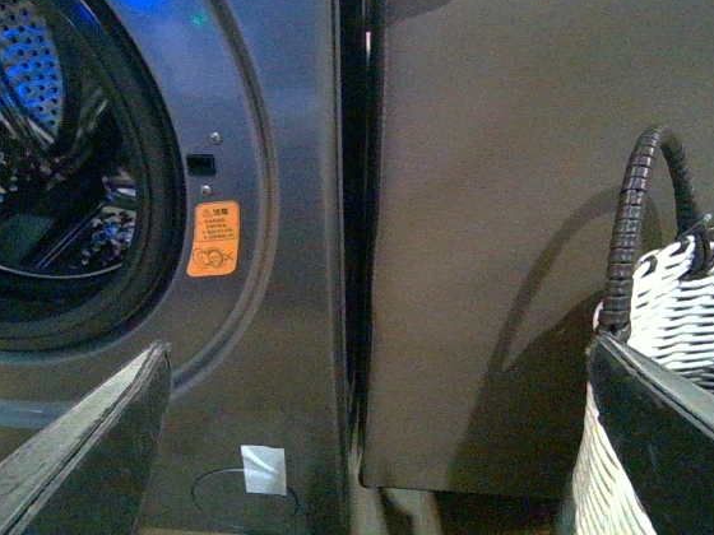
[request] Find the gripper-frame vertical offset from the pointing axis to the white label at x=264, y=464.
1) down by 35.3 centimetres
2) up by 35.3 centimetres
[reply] 1)
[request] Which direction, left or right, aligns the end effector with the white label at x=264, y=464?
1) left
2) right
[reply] 1)
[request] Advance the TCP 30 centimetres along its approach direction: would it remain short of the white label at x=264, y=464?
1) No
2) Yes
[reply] 1)
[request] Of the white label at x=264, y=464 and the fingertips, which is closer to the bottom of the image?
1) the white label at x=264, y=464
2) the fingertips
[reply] 1)
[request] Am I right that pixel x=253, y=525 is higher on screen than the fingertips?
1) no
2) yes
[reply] 1)
